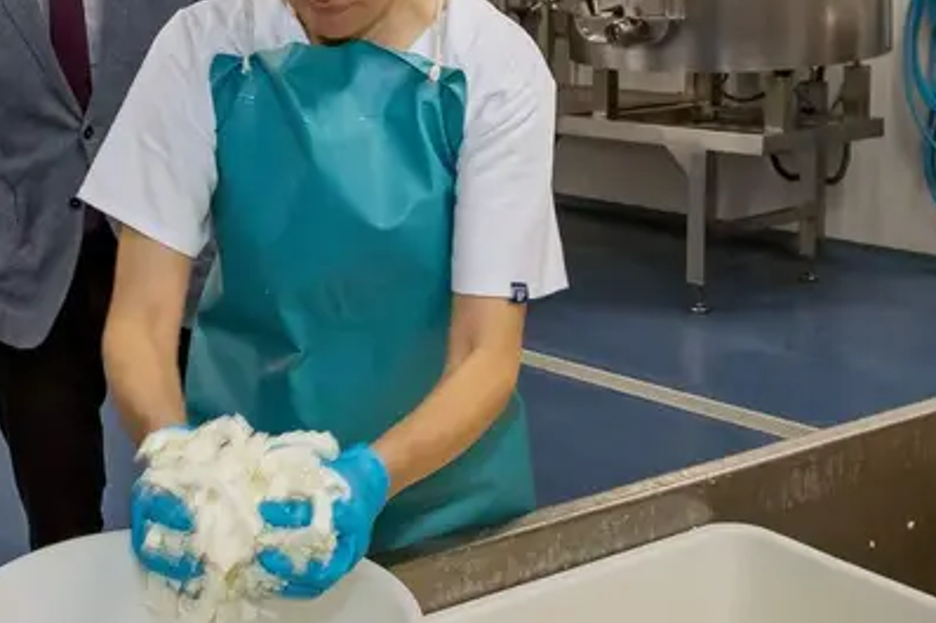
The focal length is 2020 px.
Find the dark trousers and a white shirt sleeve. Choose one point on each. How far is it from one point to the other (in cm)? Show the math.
Dark trousers: pixel (59, 405), depth ≈ 264.0 cm
White shirt sleeve: pixel (506, 163), depth ≈ 184.8 cm
Gap in the image plane ≈ 50.4 cm
Depth gap = 264.0 - 184.8 = 79.2 cm
Total distance = √(gap in the image plane² + depth gap²) = √(50.4² + 79.2²) = 93.9 cm
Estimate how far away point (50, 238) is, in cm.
256.3
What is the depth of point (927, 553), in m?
2.084
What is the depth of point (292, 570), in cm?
153.1
